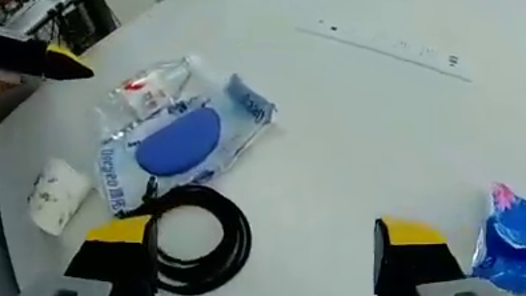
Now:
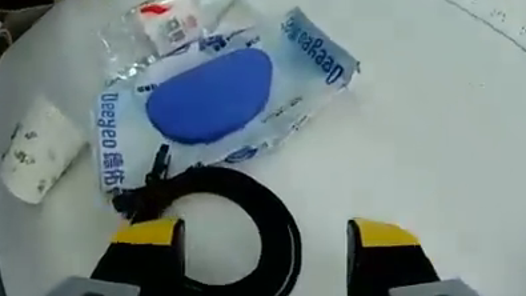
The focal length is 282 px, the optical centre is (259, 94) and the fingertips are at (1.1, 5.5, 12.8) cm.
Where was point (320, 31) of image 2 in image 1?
[248, 88]
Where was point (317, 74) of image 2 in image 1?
[249, 117]
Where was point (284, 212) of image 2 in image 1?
[236, 210]
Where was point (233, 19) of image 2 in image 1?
[191, 88]
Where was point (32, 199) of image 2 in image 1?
[55, 231]
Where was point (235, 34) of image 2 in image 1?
[192, 99]
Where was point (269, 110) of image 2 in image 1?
[220, 146]
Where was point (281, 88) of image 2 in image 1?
[227, 131]
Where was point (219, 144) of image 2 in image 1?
[188, 173]
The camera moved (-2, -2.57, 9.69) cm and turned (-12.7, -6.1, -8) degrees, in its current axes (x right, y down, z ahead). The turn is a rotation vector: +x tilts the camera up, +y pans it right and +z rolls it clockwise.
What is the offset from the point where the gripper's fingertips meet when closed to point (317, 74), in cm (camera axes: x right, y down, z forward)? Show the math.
Match in image 1: (249, 117)
Lens distortion: small
Without the rotation = (249, 117) rotated by (12.7, 6.1, 8) degrees = (280, 55)
Disparity in x = 280 - 317 = -37 px
Pixels from centre = 280 - 259 = 21 px
Depth = (focal length · move right - pixels from centre · move ahead) / disparity = (282 · (-2) - 21 · 9.69) / (-37) = (-564 - 203.49) / (-37) = -767.49 / (-37) = 20.7 cm
Right of the camera = (x - centre x) · depth / focal length = (317 - 259) · 20.7 / 282 = 4.3 cm
Down from the camera = (y - centre y) · depth / focal length = (74 - 94) · 20.7 / 282 = -1.5 cm
Offset = (right, down, depth) - fingertips = (4.3, -1.5, 20.7) - (1.1, 5.5, 12.8) = (3.2, -7.0, 7.9) cm
Between the fingers? no
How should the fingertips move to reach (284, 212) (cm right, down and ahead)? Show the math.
Match in image 1: (236, 210)
Lens distortion: small
Without the rotation = (236, 210) rotated by (12.7, 6.1, 8) degrees = (256, 140)
Disparity in y = 140 - 212 = -72 px
Pixels from centre = 140 - 94 = 46 px
Depth = (focal length · move down - pixels from centre · move ahead) / disparity = (282 · (-2.57) - 46 · 9.69) / (-72) = (-724.74 - 445.74) / (-72) = -1170.48 / (-72) = 16.3 cm
Right of the camera ≈ 1.5 cm
Down from the camera ≈ 7.3 cm
Offset = (right, down, depth) - fingertips = (1.5, 7.3, 16.3) - (1.1, 5.5, 12.8) = (0.4, 1.8, 3.5) cm
Between the fingers? no
